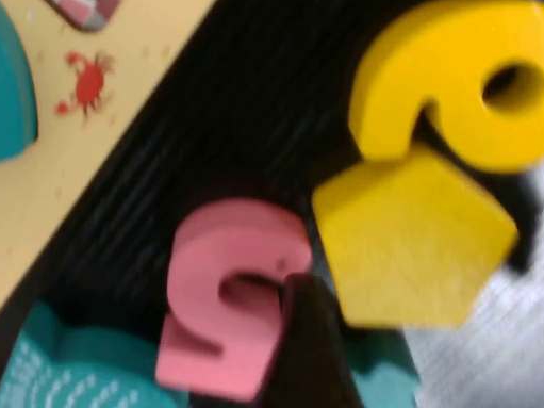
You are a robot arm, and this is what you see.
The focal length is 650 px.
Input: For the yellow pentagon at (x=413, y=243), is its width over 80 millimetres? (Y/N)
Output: N
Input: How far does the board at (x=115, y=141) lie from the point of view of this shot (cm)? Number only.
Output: 11.6
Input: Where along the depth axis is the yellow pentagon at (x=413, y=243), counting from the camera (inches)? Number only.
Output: 4.5
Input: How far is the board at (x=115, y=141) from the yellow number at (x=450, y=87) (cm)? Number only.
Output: 5.8
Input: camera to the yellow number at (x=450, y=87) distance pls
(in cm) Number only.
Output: 10.5
